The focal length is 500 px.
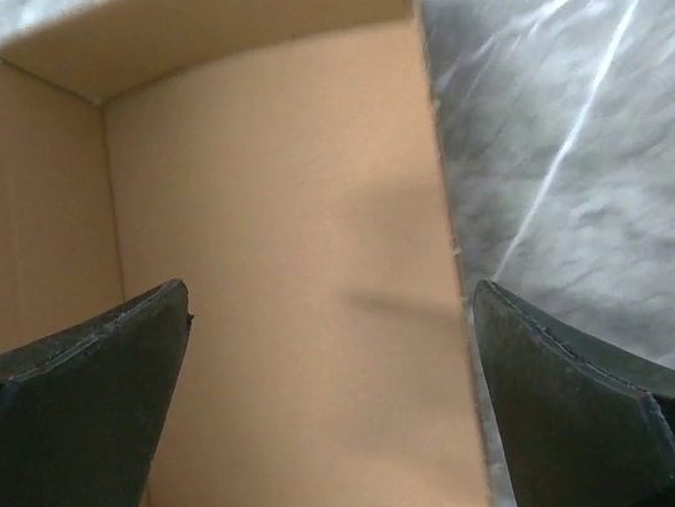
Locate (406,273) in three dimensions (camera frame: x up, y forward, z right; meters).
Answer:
(-0.009, 0.222, 0.031)

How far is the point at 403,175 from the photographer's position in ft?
0.72

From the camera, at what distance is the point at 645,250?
0.19m

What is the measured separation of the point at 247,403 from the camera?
24.9 cm

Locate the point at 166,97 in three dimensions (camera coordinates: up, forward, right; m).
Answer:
(0.081, 0.258, -0.090)

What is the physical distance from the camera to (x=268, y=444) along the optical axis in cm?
24.7

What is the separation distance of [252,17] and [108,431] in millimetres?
180

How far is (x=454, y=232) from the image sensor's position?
8.45 inches

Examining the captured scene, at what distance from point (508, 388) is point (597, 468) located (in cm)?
4.3

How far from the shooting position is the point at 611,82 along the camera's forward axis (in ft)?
0.63

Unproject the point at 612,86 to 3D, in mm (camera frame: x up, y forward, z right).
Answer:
(67, 192, 110)

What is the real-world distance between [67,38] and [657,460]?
0.817 feet

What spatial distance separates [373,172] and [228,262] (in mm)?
86

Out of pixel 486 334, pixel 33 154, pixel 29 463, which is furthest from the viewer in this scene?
pixel 33 154

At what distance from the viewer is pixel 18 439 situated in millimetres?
76

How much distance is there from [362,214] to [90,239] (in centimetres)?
13.9

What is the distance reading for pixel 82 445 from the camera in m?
0.09

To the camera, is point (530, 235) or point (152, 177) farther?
point (152, 177)

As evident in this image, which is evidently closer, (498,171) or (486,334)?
(486,334)

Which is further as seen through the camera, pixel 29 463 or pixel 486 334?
pixel 486 334

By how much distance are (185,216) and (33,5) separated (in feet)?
0.54

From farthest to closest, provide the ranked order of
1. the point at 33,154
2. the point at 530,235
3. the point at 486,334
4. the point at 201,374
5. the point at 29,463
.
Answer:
the point at 201,374, the point at 33,154, the point at 530,235, the point at 486,334, the point at 29,463

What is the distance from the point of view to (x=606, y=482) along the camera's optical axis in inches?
2.91
